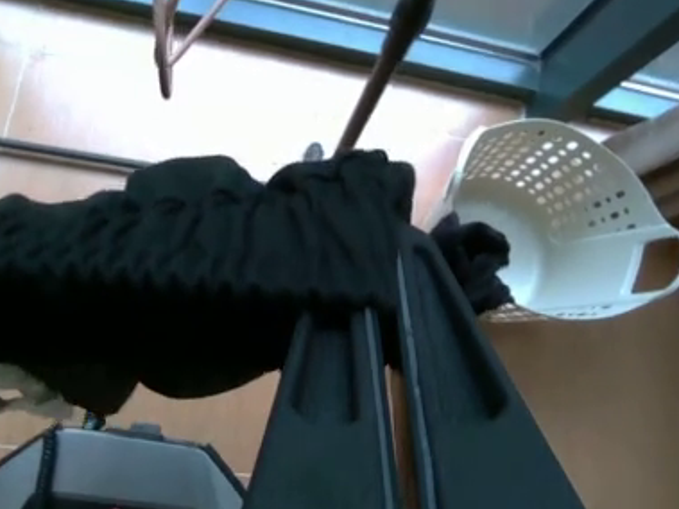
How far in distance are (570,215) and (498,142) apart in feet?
0.934

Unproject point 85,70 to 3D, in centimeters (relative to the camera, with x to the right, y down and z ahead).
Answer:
(-57.5, -41.5, 130.1)

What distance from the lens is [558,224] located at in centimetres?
135.2

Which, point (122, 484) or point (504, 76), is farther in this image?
point (504, 76)

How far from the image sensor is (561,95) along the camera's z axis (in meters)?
1.327

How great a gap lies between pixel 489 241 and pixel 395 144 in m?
0.483

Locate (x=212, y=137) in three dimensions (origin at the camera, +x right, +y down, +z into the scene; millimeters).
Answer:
(-291, -267, 1324)

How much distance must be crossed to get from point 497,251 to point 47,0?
114.8cm

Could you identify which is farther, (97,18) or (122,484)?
(97,18)

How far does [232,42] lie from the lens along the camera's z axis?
4.555ft

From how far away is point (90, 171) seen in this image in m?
1.255

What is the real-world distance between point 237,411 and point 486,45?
106.4 cm

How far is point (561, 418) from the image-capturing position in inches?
53.33

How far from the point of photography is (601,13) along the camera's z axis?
3.952 feet

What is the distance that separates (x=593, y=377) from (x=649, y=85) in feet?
2.557

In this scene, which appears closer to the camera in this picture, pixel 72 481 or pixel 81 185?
pixel 72 481

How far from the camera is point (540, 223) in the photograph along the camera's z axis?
139.0 cm

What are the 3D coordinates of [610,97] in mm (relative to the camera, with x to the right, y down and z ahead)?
(698, -404, 1503)

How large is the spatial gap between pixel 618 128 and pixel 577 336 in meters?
0.582

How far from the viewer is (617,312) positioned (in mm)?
1044

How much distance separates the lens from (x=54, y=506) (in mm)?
885
